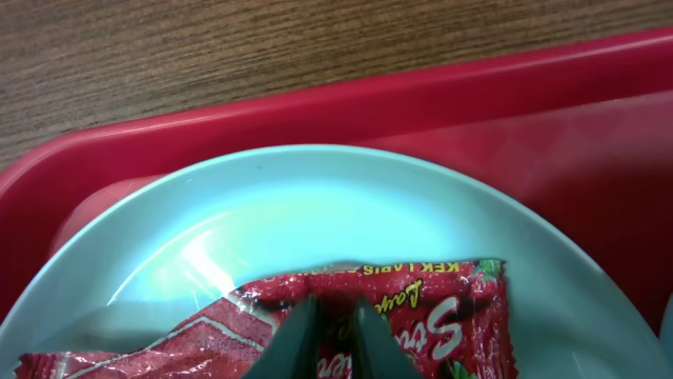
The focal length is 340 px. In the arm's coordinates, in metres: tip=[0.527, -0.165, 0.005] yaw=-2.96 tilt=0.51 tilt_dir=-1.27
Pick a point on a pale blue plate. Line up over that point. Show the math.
Pale blue plate: pixel (263, 212)
Where the gripper would land: (333, 311)
Offset right in the picture ≈ -0.020 m
Offset up in the picture ≈ 0.027 m
Picture right, in the arm's axes = (cos(yaw), sin(yaw)) = (cos(-2.96), sin(-2.96)) = (-0.984, -0.181)
Picture up, in the arm's axes = (-sin(yaw), cos(yaw)) = (0.181, -0.984)
Move = offset right × picture right + offset up × picture up = -0.020 × (-0.984, -0.181) + 0.027 × (0.181, -0.984) = (0.025, -0.023) m
Goal = tip + move = (0.527, -0.165) + (0.025, -0.023) = (0.552, -0.188) m
Distance to move = √(0.025² + (-0.023)²) = 0.034 m
Already lined up (within 0.02 m)? 0.034 ≥ 0.02, so no
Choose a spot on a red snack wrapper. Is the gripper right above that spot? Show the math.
Red snack wrapper: pixel (440, 300)
Where the gripper would land: (333, 311)
Offset right in the picture ≈ 0.029 m
Offset up in the picture ≈ 0.006 m
Picture right, in the arm's axes = (cos(yaw), sin(yaw)) = (cos(-2.96), sin(-2.96)) = (-0.984, -0.181)
Picture up, in the arm's axes = (-sin(yaw), cos(yaw)) = (0.181, -0.984)
Move = offset right × picture right + offset up × picture up = 0.029 × (-0.984, -0.181) + 0.006 × (0.181, -0.984) = (-0.027, -0.011) m
Goal = tip + move = (0.527, -0.165) + (-0.027, -0.011) = (0.500, -0.176) m
Distance to move = √((-0.027)² + (-0.011)²) = 0.029 m
Lined up (within 0.02 m)? 0.029 ≥ 0.02, so no
